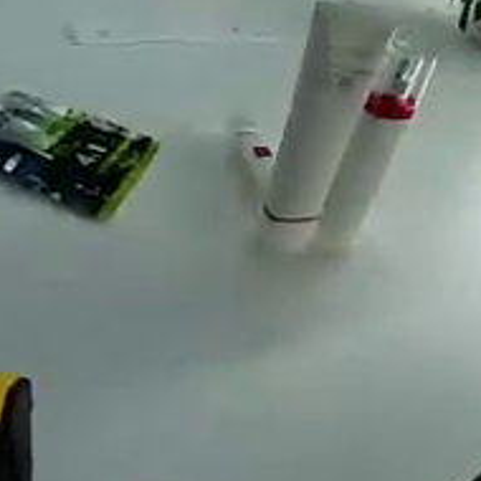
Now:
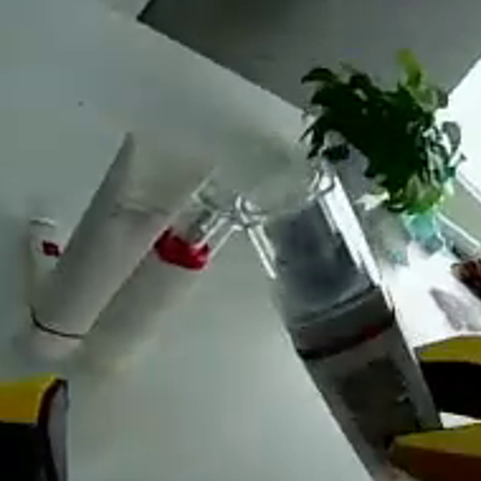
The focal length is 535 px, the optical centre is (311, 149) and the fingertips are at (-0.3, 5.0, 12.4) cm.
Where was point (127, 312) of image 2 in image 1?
[354, 180]
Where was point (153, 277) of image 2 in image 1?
[369, 140]
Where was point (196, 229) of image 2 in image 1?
[397, 81]
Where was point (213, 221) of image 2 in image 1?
[412, 68]
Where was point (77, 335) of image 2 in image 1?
[312, 217]
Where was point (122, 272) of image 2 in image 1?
[340, 144]
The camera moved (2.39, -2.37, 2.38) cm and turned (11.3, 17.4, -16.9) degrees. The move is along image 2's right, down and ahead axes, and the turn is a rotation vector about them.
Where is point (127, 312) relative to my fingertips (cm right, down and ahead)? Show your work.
In image 1: (354, 180)
Lens distortion: too large to triangulate
Depth by eye ≈ 32.9 cm
Right of the camera ≈ -12.2 cm
Down from the camera ≈ 10.8 cm
Offset = (right, down, depth) − fingertips = (-12.2, 10.8, 32.9) − (-0.3, 5.0, 12.4) = (-11.9, 5.8, 20.5) cm
Between the fingers? no
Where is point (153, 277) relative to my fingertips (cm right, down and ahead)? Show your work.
In image 1: (369, 140)
Lens distortion: too large to triangulate
Depth by eye ≈ 32.1 cm
Right of the camera ≈ -10.0 cm
Down from the camera ≈ 8.1 cm
Offset = (right, down, depth) − fingertips = (-10.0, 8.1, 32.1) − (-0.3, 5.0, 12.4) = (-9.7, 3.1, 19.7) cm
Between the fingers? no
